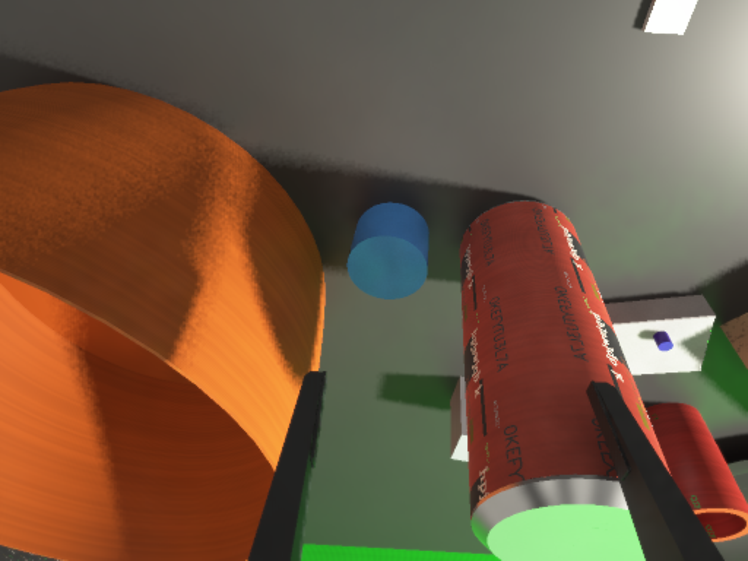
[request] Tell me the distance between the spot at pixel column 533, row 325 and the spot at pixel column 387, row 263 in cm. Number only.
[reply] 7.6
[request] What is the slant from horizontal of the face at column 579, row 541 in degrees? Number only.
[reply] 0
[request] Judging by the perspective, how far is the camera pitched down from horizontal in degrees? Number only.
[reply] 50
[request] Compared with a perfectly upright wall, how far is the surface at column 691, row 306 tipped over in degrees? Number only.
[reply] 0
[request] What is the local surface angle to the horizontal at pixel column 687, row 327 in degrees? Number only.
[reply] 0
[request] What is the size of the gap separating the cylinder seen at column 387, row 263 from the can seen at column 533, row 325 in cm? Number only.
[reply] 1.5
